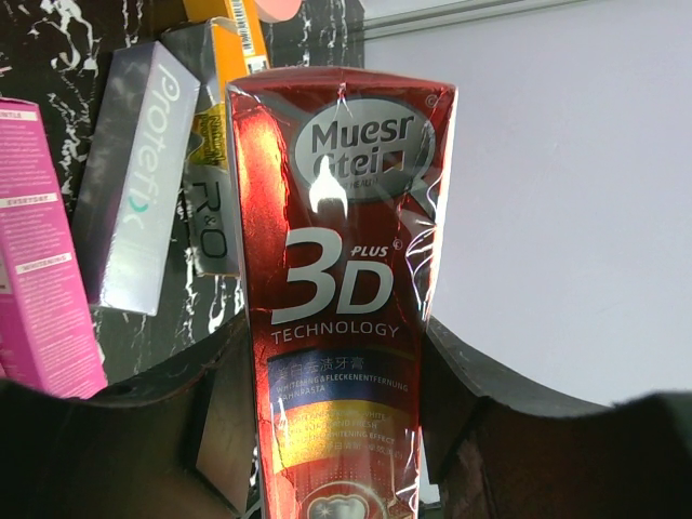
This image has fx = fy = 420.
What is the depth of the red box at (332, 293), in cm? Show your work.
Real size ≈ 4.8 cm
Opposite edges: (247, 293), (433, 293)
Size in pixels = 433 - 247 = 186 px
Distance = focal length × real size / size in pixels = 420 × 4.8 / 186 = 10.8 cm
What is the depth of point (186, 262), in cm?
34.4
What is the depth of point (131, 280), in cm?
24.6
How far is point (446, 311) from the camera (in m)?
0.794
